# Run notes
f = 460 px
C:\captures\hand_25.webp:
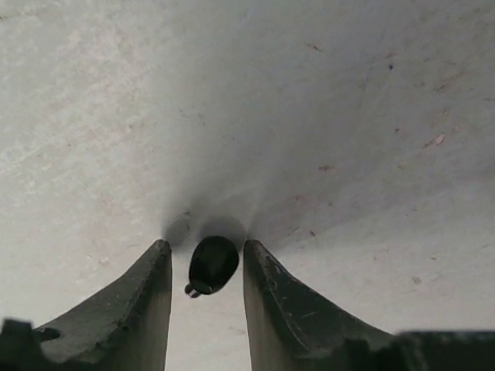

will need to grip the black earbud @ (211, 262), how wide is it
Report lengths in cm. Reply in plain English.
My estimate is 1.5cm.

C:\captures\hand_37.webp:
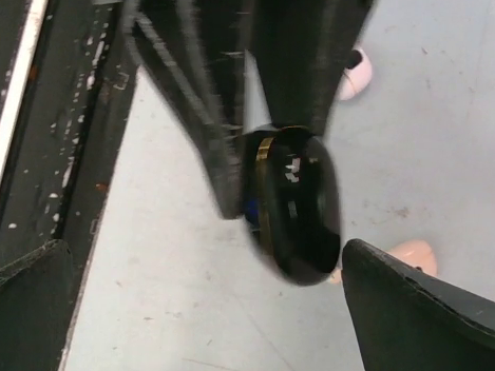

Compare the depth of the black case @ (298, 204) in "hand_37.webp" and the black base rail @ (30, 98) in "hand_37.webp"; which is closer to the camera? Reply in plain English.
It's the black case.

